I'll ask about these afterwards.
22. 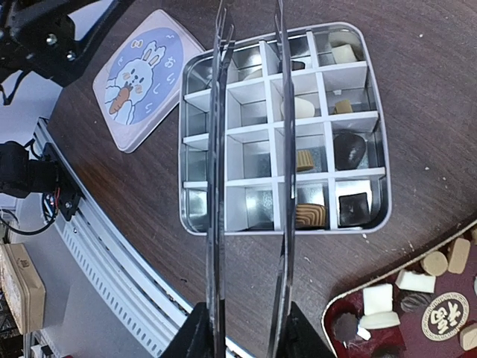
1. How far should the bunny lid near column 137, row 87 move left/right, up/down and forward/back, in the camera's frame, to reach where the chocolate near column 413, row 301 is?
Right 31.4 cm, then down 24.7 cm, then back 16.0 cm
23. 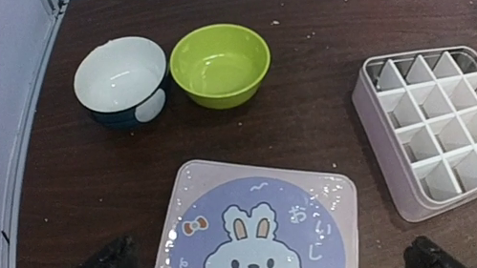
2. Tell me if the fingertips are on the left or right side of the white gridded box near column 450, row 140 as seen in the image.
Left
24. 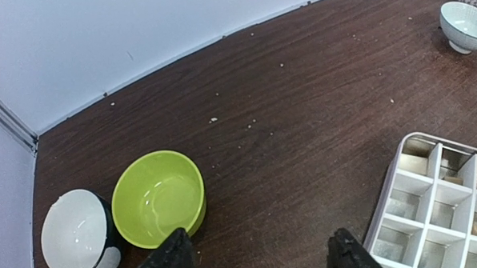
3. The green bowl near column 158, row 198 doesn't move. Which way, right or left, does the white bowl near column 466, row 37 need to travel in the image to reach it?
Left
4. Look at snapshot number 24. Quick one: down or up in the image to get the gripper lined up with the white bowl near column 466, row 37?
Up
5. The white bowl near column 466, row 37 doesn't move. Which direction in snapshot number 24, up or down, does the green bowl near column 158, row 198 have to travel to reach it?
Up
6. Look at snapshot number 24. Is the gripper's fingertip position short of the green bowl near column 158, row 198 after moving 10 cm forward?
Yes
